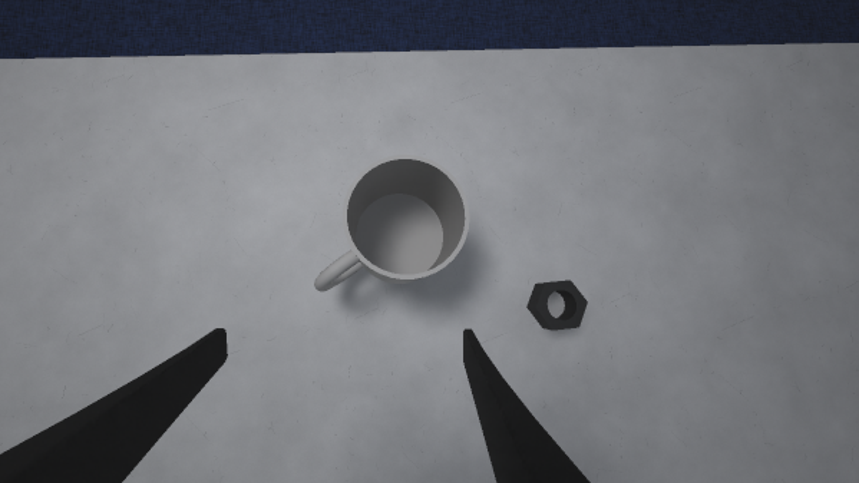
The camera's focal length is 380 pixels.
how far in front of the tool tip is the nut, along the approach
Reply in plain English.
That'd be 18.4 centimeters.
Which way should I jog the tool to line it up with the mug, left or right? Reply in plain English.
My answer: right.
Check the distance from my fingertips to the surface at (704, 391). Reply in plain English.
I'd put it at 35.3 centimeters.
How does the arm need to move the fingertips, in the gripper frame, to reach the surface at (134, 132)? Reply in plain English.
Roughly 22.2 centimeters left, 9.7 centimeters up and 21.6 centimeters forward.
Does the direction the gripper faces take it within 5 centimeters of the surface at (496, 308)? (Y/N)
N
State whether the nut appears left or right of the gripper. Reply in plain English.
Looks like right.
